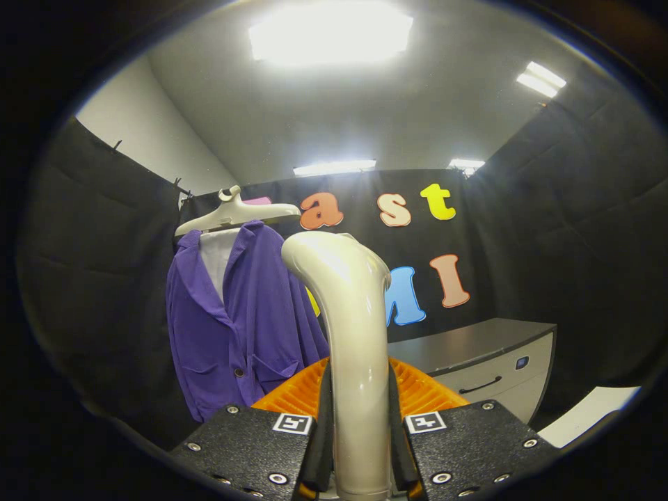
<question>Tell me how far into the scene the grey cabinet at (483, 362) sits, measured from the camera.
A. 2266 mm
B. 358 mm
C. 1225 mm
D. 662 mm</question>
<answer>B. 358 mm</answer>
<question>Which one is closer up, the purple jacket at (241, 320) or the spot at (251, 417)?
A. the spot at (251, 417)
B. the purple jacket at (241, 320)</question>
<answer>A. the spot at (251, 417)</answer>
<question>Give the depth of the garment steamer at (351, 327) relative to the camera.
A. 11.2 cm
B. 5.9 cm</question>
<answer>A. 11.2 cm</answer>
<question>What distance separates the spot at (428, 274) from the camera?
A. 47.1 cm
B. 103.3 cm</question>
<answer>B. 103.3 cm</answer>
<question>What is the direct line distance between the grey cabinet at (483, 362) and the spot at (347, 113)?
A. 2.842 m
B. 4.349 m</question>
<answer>A. 2.842 m</answer>
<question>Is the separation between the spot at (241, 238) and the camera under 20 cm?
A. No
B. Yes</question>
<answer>A. No</answer>
